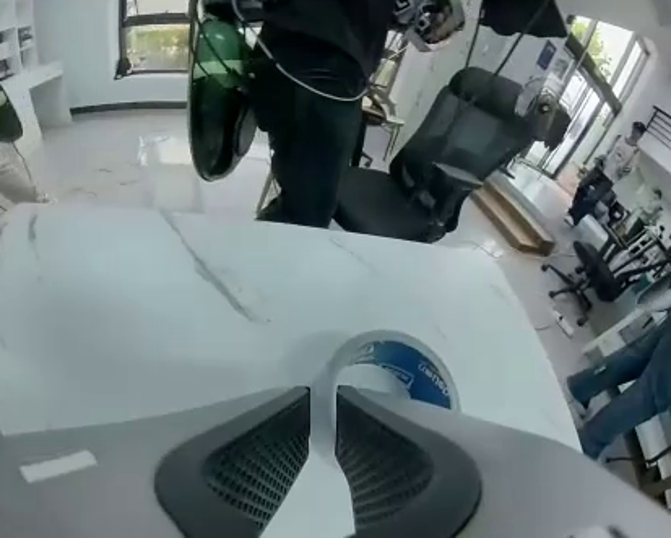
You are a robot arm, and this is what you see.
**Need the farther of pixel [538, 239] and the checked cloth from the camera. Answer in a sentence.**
I can't spot any checked cloth.

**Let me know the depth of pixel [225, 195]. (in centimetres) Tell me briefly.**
Looks like 163 cm.

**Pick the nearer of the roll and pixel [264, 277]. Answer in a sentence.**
That's the roll.

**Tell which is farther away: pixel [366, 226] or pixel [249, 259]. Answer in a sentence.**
Pixel [366, 226] is farther.

